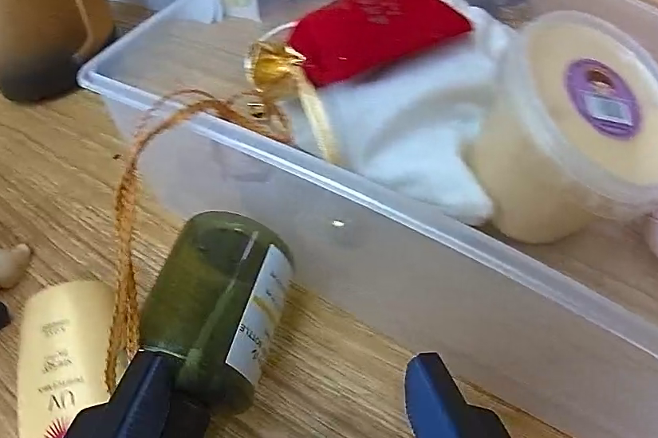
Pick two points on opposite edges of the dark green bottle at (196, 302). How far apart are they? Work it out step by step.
Real size ≈ 3.8 cm
Edges: (152, 287), (276, 329)
Size in pixels = √((276 − 152)² + (329 − 287)²) = 131 px
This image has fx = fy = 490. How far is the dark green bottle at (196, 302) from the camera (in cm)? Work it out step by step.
Distance = focal length × real size ÷ size in pixels = 490 × 3.8 ÷ 131 = 14.2 cm
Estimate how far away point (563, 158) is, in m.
0.116
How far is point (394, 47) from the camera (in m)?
0.161
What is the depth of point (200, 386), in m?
0.120
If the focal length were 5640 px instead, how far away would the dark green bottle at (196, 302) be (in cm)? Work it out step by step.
Distance = focal length × real size ÷ size in pixels = 5640 × 3.8 ÷ 131 = 163.6 cm
